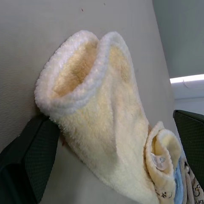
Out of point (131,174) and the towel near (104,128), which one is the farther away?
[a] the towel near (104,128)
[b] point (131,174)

b

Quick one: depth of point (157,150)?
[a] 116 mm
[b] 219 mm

b

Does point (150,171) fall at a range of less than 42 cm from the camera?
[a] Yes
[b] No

a

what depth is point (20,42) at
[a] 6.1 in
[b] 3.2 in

b

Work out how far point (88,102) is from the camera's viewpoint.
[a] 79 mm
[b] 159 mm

a

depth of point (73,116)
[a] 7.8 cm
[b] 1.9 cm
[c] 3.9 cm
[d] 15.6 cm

a

